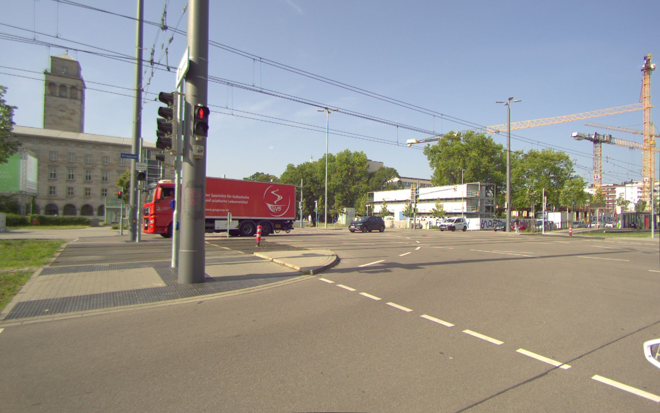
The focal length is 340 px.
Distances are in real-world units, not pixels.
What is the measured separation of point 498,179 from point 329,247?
7594 cm

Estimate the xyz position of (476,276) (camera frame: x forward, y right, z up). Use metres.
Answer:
(7.51, 3.19, -1.44)

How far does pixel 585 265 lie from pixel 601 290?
372 cm

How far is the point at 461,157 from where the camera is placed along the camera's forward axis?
79.5 metres

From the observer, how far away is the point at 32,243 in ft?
40.0

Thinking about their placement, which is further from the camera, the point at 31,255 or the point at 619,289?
the point at 31,255

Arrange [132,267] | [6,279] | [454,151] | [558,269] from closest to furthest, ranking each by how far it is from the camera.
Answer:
[6,279] → [132,267] → [558,269] → [454,151]

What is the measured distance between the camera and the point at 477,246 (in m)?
14.8

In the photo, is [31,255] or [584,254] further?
[584,254]

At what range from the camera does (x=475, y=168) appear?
252 feet

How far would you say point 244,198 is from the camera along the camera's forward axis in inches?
902

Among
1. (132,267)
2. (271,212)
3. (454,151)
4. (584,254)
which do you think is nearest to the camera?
(132,267)

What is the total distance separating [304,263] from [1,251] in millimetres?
9186

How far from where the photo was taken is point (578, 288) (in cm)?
668

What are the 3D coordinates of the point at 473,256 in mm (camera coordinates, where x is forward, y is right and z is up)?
(10677, 4439, -1452)

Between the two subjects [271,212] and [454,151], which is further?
[454,151]

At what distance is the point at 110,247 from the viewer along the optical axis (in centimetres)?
1157

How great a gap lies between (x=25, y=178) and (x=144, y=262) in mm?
49832

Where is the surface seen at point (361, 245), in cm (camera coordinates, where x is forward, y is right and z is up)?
(1405, 120, -147)

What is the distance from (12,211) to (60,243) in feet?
109

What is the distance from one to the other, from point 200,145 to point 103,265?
3.77 m

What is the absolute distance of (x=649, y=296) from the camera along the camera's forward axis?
247 inches

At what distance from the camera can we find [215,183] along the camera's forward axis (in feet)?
70.9
